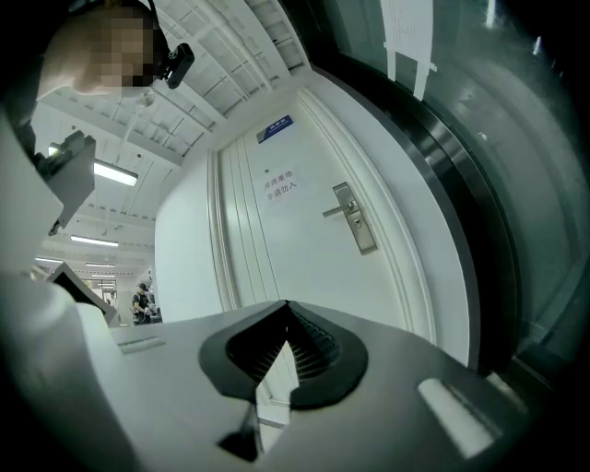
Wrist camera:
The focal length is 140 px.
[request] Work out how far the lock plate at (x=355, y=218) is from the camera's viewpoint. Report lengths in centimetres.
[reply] 58.4 cm.
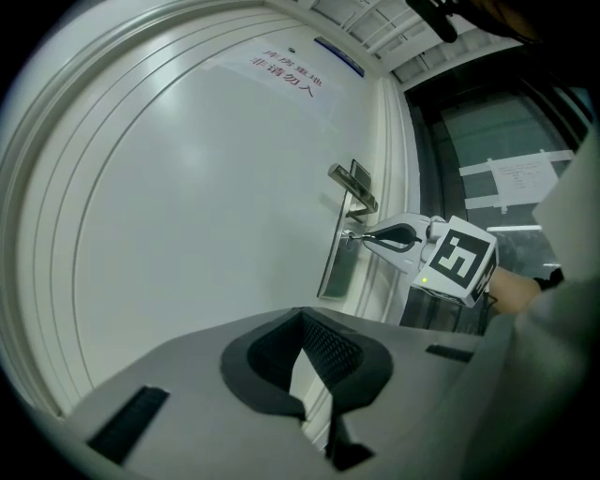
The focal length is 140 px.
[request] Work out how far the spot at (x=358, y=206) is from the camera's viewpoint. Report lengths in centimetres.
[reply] 28.9 cm.
